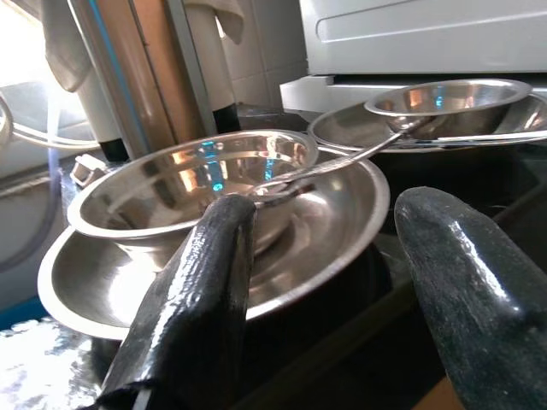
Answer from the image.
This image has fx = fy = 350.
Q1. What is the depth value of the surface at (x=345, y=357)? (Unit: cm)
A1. 14.6 cm

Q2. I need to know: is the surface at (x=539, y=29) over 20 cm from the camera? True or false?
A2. True

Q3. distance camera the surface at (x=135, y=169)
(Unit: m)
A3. 0.231 m

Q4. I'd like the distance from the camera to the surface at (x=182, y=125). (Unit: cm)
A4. 37.7 cm

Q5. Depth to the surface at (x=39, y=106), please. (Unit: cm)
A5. 48.5 cm

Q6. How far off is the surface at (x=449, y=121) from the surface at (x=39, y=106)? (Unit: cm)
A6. 52.5 cm

